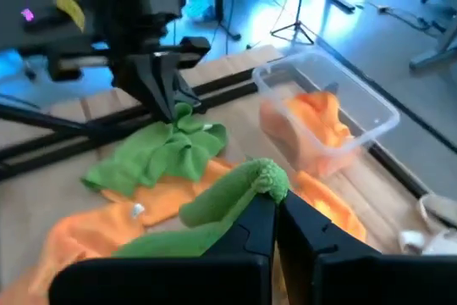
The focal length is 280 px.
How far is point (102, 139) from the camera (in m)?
0.600
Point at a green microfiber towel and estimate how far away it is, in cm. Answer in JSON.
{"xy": [170, 149], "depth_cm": 53.1}
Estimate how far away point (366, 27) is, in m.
2.843
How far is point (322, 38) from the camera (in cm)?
267.3
